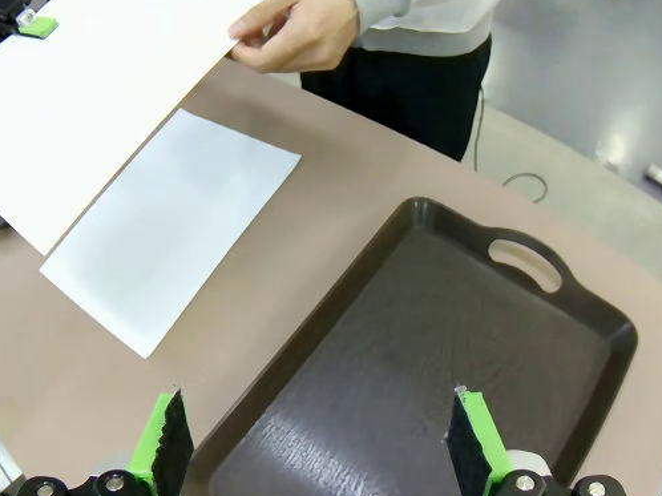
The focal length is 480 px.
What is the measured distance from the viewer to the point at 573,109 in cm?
173.2

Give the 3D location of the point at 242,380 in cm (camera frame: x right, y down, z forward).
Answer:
(-8.3, 12.5, 43.9)

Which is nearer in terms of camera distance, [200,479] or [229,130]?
[200,479]

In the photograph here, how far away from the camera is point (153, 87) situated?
34.6cm

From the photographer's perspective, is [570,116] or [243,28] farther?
[570,116]

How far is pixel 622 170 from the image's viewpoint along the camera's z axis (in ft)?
5.09

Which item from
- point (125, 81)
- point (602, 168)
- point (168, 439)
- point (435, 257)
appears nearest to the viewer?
point (168, 439)

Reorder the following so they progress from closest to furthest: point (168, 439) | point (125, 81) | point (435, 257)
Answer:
point (168, 439)
point (125, 81)
point (435, 257)

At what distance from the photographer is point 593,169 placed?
5.161 feet

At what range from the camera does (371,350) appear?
44.5cm

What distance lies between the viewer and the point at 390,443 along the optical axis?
1.311ft

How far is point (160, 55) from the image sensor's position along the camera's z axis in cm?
35.8

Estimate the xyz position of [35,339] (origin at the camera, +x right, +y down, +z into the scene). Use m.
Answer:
(-0.330, 0.101, 0.466)

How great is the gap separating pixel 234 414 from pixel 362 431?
4.56 inches

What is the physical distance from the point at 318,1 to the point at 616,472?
1.533 feet

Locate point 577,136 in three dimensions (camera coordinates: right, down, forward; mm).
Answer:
(946, -430, 1664)

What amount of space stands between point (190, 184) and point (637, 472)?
0.55 m

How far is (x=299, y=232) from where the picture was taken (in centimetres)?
52.7

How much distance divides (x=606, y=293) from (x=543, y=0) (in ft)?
7.52

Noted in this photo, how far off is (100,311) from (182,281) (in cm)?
9.9

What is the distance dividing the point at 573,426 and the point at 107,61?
0.51m

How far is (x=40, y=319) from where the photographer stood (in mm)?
479

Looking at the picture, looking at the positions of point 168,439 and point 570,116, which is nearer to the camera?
point 168,439
